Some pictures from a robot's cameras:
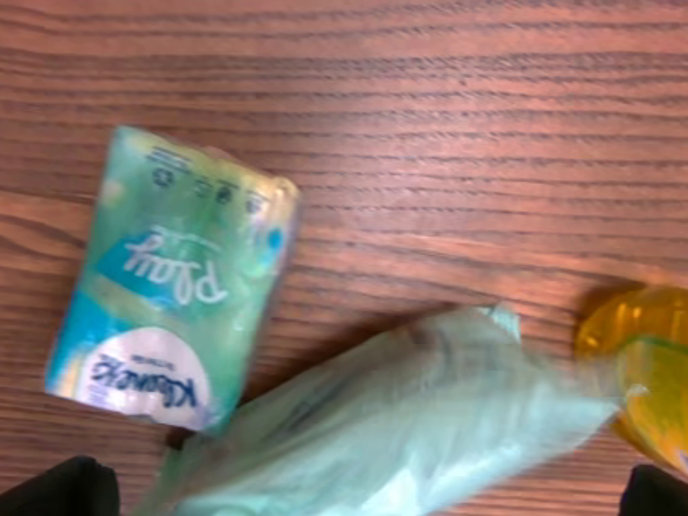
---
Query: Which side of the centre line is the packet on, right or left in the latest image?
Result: Left.
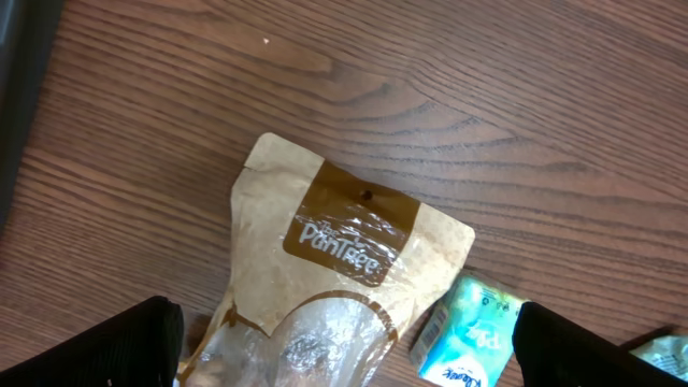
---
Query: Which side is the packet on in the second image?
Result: Right.
